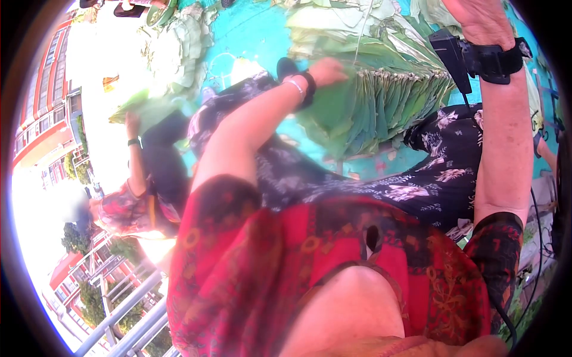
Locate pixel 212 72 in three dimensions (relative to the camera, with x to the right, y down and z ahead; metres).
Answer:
(-0.445, -0.587, 0.831)

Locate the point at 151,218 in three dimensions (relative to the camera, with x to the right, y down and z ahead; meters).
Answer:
(-0.693, 0.200, 0.691)

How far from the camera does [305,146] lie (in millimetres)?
780

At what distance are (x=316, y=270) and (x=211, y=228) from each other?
115 millimetres

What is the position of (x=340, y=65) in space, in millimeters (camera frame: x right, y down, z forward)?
(124, -296, 405)

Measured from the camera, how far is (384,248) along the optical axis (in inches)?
7.18

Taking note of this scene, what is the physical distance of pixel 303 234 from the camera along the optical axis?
0.679 feet

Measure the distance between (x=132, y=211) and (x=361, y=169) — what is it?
103.1cm

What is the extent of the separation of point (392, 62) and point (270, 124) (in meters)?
0.463

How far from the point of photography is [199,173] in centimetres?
24.6

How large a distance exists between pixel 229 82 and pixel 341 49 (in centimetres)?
59.1

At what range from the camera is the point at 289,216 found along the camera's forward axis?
0.780ft

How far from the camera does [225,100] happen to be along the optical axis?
0.349m

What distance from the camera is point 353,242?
0.638ft

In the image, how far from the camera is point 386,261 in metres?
0.169

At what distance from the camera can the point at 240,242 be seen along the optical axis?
149 millimetres
